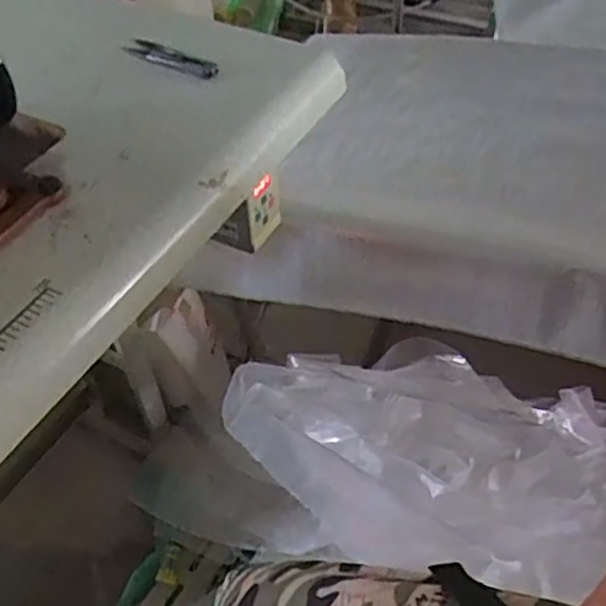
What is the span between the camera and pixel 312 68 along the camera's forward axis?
610 millimetres

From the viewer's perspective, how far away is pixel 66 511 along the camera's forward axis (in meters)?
1.113

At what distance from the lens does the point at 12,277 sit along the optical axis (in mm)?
461

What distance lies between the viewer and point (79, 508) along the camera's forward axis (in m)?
1.117

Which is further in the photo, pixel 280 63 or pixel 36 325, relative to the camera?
pixel 280 63

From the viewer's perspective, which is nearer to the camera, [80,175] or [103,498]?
[80,175]

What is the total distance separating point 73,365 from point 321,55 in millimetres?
343

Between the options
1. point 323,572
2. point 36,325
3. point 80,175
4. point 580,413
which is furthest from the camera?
point 580,413

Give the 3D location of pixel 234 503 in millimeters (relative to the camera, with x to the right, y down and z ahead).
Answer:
(-94, 275, 981)

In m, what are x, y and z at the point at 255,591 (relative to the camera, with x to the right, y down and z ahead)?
(-0.041, 0.245, 0.606)

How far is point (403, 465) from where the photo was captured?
841mm

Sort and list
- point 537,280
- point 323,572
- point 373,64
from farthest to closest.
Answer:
point 373,64 → point 537,280 → point 323,572

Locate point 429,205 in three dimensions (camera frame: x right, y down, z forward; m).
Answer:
(0.139, -0.107, 0.794)

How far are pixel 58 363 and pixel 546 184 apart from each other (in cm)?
59.8

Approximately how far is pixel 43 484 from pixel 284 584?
0.647m

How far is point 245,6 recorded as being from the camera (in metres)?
2.086

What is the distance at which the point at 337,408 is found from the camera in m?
0.930

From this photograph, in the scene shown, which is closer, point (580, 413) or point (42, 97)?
point (42, 97)

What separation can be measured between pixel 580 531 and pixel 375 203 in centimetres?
43.2

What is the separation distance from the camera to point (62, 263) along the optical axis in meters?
0.469

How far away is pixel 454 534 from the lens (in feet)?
2.485

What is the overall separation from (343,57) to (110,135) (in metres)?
0.651

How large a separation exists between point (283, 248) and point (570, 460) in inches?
17.20
